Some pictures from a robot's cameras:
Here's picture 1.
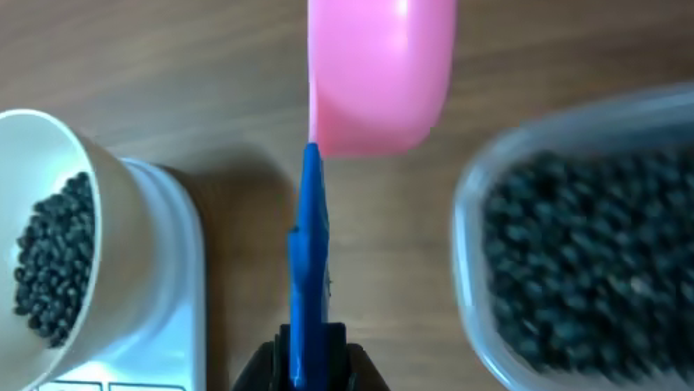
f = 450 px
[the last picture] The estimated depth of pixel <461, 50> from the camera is 27.6 cm.
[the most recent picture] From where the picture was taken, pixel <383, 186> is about 27.9 cm away.
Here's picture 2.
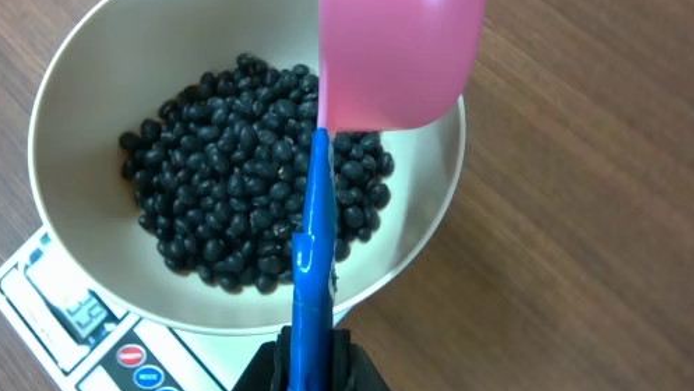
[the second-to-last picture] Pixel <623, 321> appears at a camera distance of 19.3 cm.
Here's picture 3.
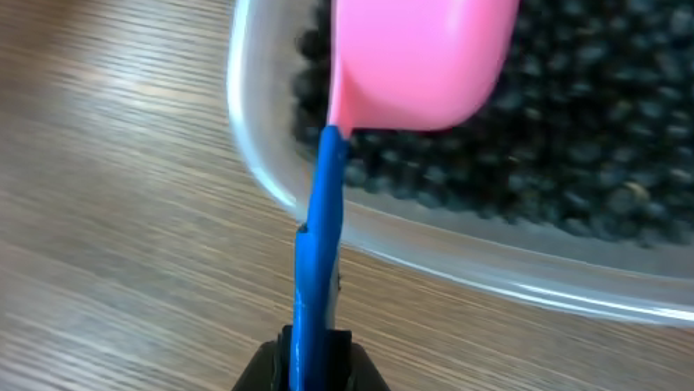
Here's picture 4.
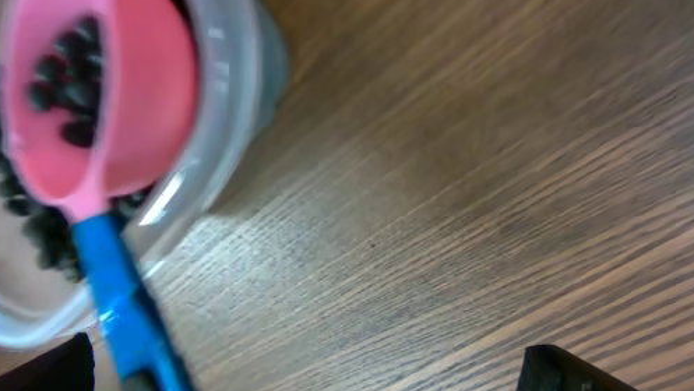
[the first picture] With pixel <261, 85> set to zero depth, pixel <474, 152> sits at -5.5 cm.
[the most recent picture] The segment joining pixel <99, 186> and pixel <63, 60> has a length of 6.7 cm.
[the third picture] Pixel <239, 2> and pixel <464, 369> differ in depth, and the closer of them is pixel <239, 2>.
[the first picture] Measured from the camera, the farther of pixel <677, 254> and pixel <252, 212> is pixel <252, 212>.
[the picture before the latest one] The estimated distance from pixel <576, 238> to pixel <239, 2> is 12.1 cm.
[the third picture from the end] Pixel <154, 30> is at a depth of 20.9 cm.
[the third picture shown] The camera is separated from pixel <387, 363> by 19.5 cm.
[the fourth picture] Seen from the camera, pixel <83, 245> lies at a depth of 11.5 cm.
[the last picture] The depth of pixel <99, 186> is 11.2 cm.
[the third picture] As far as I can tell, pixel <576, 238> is 14.5 cm from the camera.
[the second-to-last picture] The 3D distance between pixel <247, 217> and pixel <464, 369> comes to 11.2 cm.
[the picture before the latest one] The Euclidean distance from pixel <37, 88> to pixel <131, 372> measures 14.4 cm.
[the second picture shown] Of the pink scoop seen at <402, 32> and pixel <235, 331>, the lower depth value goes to the pink scoop seen at <402, 32>.
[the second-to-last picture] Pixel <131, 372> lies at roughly 21.1 cm from the camera.
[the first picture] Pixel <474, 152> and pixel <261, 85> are 15.4 cm apart.
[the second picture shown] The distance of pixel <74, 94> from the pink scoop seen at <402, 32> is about 15.4 cm.
